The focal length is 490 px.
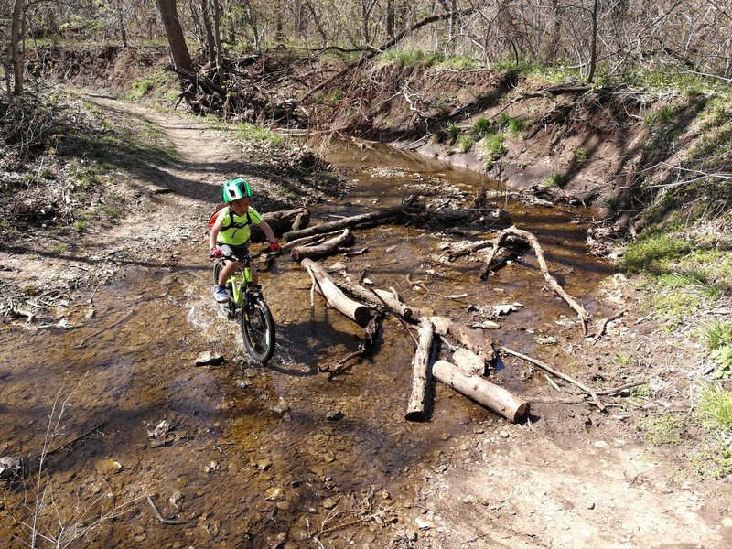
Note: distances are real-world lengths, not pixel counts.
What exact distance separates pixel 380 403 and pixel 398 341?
140cm

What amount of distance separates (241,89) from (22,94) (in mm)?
9559

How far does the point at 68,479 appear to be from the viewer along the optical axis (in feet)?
14.6

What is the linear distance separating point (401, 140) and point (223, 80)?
813 cm

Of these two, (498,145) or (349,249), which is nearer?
(349,249)

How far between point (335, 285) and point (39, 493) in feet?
15.1

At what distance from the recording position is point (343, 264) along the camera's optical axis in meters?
9.19

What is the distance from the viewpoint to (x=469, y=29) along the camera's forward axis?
18266mm

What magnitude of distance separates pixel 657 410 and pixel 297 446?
3816mm

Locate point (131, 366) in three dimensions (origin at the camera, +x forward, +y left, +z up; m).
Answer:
(6.10, 2.94, -1.15)

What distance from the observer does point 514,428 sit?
5.23 metres

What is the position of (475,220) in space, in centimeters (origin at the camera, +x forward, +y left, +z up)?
(1128, -253, 126)

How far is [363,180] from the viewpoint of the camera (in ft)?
48.9

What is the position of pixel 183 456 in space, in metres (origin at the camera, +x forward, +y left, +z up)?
(4.79, 1.79, -1.78)

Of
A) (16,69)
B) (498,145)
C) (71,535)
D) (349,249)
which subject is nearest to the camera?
(71,535)

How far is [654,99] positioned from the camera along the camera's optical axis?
472 inches

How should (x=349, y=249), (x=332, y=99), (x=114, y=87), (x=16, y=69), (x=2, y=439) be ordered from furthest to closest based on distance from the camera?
(x=114, y=87), (x=332, y=99), (x=16, y=69), (x=349, y=249), (x=2, y=439)

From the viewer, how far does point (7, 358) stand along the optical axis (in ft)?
20.2

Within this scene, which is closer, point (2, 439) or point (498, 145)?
point (2, 439)

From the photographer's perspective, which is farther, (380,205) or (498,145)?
(498,145)

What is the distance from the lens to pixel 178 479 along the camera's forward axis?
4.51 meters

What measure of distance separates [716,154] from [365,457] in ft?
29.3

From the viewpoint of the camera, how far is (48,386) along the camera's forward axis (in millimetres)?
5676
